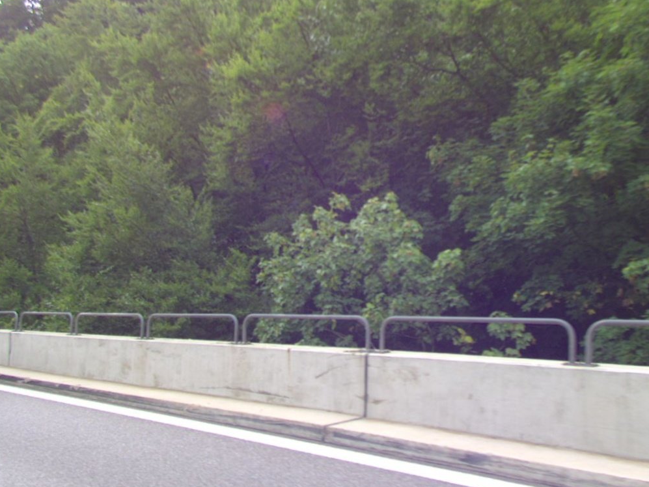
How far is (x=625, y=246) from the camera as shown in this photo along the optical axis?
31.7 feet

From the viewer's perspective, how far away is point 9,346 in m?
13.4

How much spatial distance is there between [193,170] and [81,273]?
474 centimetres

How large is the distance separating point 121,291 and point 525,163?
938 centimetres

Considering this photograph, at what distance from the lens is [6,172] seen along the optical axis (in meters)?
24.3

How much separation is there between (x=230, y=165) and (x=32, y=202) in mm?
12453

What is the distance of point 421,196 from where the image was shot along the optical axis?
46.8 ft

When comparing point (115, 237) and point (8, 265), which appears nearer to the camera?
point (115, 237)

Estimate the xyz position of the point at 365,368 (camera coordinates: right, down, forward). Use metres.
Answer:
(0.46, 1.35, 7.08)

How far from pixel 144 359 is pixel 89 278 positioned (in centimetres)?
770

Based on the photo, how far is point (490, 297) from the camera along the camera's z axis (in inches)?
423

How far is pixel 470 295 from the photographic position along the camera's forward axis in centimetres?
1162

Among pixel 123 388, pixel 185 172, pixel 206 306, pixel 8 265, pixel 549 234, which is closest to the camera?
pixel 549 234

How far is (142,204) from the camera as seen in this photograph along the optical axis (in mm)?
14639

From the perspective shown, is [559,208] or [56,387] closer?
[559,208]

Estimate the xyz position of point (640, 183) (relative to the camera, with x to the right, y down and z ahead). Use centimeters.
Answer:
(437, -80, 886)

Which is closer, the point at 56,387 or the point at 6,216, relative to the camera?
the point at 56,387

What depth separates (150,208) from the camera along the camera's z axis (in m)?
14.8

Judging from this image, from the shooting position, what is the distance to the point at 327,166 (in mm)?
17504

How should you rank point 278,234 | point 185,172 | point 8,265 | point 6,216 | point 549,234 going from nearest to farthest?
point 549,234 → point 278,234 → point 185,172 → point 8,265 → point 6,216

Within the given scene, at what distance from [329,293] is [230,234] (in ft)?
20.3

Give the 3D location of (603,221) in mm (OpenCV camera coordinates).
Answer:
(4060, -313, 9338)

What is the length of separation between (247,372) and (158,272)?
770cm
